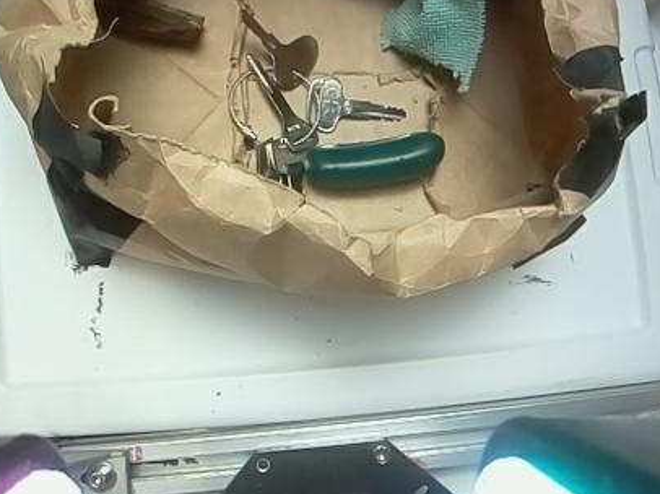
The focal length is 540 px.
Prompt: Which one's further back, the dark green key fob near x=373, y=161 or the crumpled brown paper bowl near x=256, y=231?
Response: The dark green key fob

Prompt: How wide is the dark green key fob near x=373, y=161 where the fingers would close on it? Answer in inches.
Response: 0.9 in

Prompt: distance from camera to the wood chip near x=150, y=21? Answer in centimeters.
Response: 28.6 cm

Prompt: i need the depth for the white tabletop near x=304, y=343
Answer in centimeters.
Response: 29.3 cm

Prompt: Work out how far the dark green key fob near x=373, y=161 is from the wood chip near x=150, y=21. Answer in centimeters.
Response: 14.2 cm

